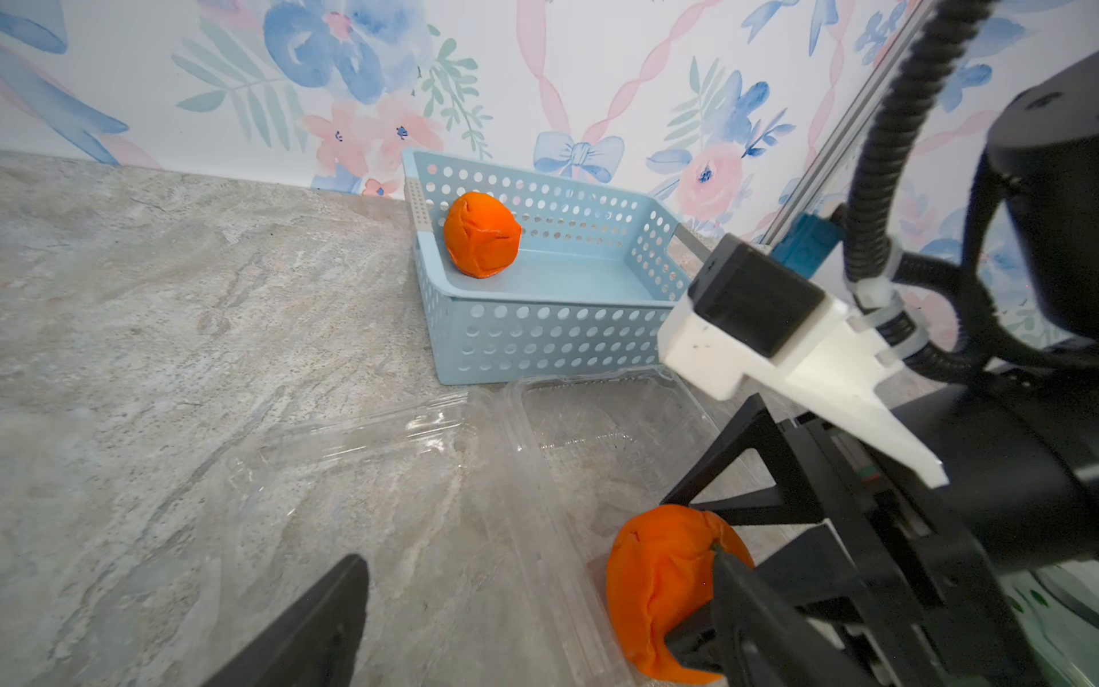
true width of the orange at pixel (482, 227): 0.068 m
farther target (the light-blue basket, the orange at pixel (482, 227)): The orange
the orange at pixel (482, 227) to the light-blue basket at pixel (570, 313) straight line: 0.138 m
